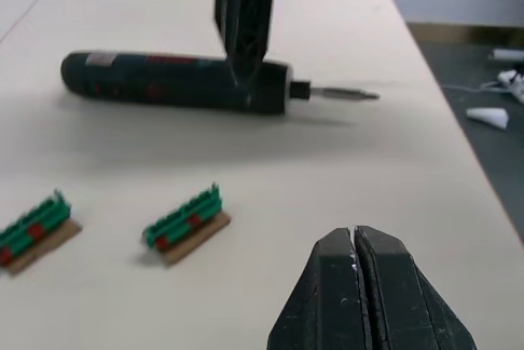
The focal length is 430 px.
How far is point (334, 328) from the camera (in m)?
0.062
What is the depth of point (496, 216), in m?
0.242
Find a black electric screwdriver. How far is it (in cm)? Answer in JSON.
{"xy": [272, 90], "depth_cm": 27.3}
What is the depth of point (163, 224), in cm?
21.1
